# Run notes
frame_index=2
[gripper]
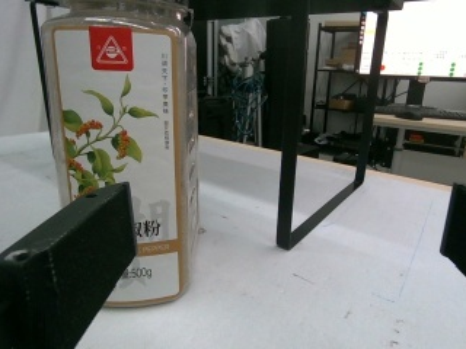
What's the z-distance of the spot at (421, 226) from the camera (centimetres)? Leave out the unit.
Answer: 28.1
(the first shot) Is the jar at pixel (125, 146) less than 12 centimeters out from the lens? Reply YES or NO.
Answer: NO
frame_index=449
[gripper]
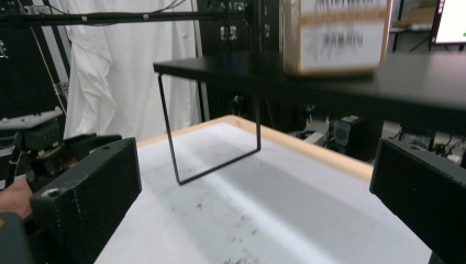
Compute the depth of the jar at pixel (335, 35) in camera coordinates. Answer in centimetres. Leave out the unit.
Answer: 15.6
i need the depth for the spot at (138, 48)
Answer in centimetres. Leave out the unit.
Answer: 171.7
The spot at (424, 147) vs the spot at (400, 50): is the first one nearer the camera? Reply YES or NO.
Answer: YES
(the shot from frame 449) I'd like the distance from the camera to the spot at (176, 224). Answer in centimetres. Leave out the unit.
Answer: 34.5
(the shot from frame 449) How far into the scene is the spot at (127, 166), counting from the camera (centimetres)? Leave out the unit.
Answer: 8.6
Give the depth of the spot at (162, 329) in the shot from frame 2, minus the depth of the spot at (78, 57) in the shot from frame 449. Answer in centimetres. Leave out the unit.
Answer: -131.6
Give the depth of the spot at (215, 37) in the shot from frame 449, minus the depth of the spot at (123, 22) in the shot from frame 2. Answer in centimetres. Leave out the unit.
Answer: 186.9
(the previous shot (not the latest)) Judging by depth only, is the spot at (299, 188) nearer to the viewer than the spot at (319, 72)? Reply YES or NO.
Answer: YES
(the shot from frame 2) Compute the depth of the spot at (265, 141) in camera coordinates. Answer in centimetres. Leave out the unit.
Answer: 265.5
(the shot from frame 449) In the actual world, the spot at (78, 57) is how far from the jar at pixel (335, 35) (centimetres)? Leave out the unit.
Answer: 173.3
